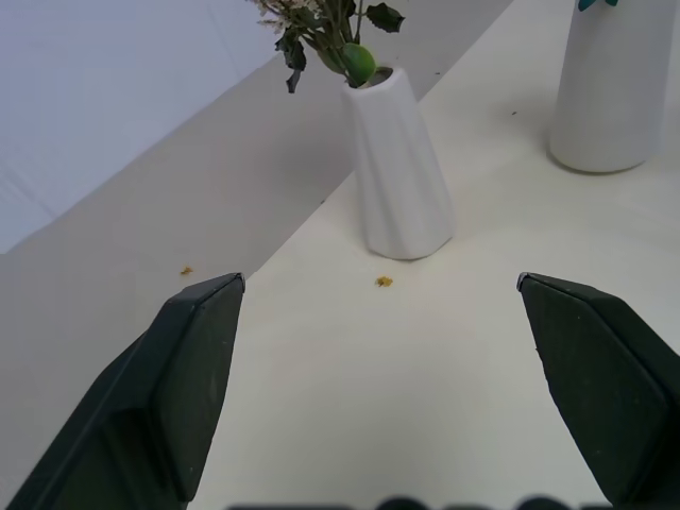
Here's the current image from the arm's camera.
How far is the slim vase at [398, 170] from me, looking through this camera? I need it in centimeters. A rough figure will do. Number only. 29
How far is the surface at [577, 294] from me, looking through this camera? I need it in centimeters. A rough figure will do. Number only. 8
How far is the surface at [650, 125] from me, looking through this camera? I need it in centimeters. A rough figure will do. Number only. 32
